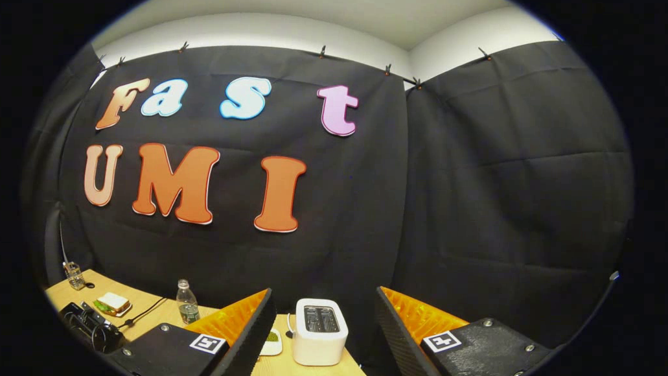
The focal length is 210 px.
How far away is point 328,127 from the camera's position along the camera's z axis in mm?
781

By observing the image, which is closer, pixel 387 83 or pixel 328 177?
pixel 328 177

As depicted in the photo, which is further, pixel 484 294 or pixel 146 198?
pixel 146 198

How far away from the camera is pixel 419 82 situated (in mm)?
971

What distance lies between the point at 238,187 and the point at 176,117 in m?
0.421

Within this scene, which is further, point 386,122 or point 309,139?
point 386,122

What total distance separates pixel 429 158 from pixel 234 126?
0.824m

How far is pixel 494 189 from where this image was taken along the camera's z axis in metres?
0.545

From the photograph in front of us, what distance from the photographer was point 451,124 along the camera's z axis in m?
0.755

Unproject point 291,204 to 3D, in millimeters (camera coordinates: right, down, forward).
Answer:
(-155, 68, 741)

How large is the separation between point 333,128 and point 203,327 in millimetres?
802

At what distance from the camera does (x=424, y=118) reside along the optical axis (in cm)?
91.9

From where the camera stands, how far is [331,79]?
31.82 inches

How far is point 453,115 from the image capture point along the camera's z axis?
2.434 ft

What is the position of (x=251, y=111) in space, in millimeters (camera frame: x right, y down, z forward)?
(-304, -327, 684)

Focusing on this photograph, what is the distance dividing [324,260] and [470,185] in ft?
2.143

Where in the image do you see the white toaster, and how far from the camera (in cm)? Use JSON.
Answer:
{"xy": [319, 331], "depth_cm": 36.7}

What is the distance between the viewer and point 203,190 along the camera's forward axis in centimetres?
62.8
